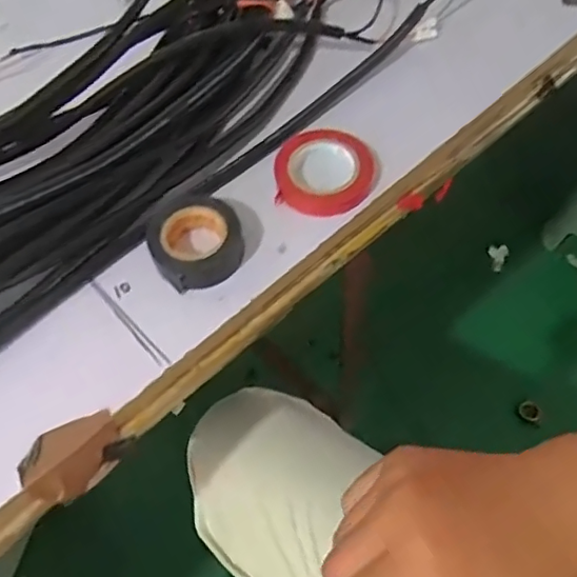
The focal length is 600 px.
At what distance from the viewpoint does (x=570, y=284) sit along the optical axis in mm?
1275

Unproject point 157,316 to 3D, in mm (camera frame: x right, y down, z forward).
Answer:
(-72, 15, 330)

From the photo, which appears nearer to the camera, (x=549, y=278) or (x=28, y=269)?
(x=28, y=269)

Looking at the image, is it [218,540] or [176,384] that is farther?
[218,540]

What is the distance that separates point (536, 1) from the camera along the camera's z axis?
47.4cm

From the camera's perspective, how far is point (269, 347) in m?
1.18

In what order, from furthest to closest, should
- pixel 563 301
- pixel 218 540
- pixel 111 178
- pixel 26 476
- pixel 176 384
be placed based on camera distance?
pixel 563 301, pixel 218 540, pixel 111 178, pixel 176 384, pixel 26 476

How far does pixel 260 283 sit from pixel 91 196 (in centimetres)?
12.1

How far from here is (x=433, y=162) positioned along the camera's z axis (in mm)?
390

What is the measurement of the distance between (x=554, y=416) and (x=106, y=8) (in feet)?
2.99

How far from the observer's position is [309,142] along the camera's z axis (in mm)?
380

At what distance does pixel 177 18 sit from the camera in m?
0.41

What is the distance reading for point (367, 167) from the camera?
0.36 m

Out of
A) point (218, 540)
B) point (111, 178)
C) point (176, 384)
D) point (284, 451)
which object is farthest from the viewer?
point (218, 540)

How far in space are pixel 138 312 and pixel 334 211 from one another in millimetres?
128

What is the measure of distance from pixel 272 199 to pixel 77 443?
0.17m

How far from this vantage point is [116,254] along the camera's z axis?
34.7 centimetres

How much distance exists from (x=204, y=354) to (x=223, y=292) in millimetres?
36

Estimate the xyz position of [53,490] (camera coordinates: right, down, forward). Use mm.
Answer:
(-116, 99, 294)

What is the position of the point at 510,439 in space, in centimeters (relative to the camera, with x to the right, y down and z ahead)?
(39.0, 26.6, 105.2)

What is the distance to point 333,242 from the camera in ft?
1.16

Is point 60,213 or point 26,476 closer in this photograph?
point 26,476

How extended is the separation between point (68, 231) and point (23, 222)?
0.03m
